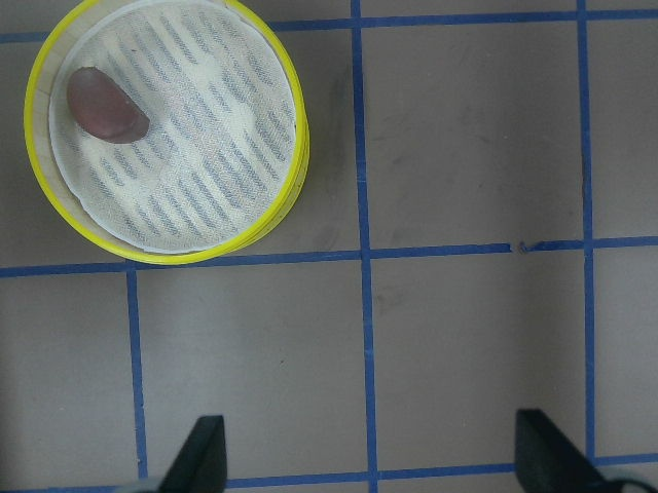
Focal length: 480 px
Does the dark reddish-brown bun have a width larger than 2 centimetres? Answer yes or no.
yes
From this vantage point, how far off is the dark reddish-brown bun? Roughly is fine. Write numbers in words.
thirty-six centimetres
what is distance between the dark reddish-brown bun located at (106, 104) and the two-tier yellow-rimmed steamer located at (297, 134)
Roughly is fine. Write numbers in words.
fifteen centimetres
